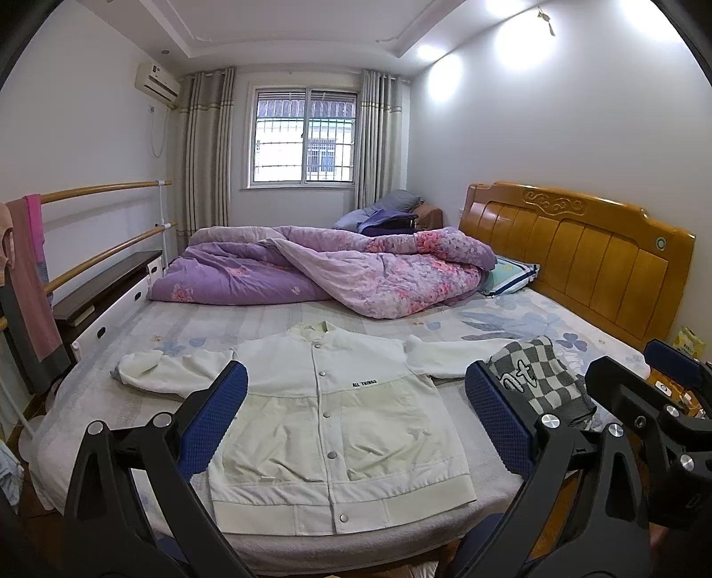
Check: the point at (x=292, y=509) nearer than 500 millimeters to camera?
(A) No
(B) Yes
(B)
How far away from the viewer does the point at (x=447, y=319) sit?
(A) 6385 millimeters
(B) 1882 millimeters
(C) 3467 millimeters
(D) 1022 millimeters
(D)
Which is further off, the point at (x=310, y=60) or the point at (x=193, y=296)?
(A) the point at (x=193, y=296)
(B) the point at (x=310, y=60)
(B)
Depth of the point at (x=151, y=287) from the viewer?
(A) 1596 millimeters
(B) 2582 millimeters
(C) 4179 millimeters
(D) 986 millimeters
(D)
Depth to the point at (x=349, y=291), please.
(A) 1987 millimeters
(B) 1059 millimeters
(B)
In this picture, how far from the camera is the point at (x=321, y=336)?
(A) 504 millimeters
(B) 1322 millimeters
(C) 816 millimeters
(C)
